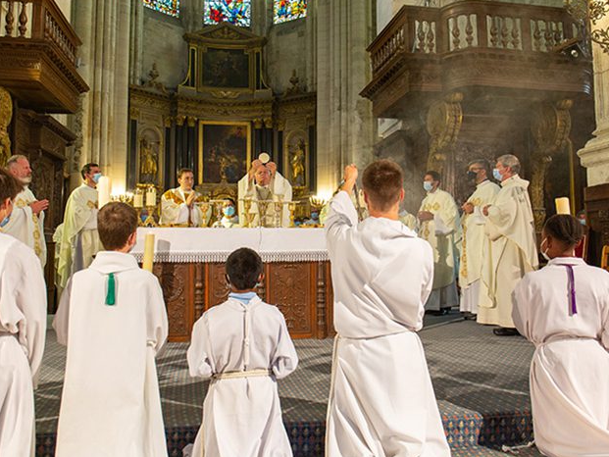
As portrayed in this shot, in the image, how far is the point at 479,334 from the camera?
6278 mm

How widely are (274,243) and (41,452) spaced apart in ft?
10.5

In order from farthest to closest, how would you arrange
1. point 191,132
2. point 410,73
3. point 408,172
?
point 191,132
point 408,172
point 410,73

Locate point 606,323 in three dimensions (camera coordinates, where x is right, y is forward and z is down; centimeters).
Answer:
(152, 280, 47)

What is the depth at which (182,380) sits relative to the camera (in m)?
4.25

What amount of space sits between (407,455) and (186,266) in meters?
3.86

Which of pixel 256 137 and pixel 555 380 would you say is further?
pixel 256 137

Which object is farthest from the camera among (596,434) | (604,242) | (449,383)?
(604,242)

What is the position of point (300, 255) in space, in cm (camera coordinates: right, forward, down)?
(-4, 594, 29)

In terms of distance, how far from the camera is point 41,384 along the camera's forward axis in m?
4.12

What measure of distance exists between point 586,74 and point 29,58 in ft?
27.5

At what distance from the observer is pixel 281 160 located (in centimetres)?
1922

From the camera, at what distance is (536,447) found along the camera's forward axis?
10.4 feet

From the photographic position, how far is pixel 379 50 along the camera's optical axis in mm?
10094

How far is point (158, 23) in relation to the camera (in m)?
19.5

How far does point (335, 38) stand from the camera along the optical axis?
1646cm

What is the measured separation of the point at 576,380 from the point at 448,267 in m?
5.85

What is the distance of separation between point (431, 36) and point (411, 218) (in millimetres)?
2870

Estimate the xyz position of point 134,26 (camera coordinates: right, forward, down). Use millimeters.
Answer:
(-5555, 18422, -6600)

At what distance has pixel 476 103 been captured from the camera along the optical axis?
384 inches

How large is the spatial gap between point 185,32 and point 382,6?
345 inches

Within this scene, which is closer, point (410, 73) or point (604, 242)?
point (604, 242)

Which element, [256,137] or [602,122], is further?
[256,137]
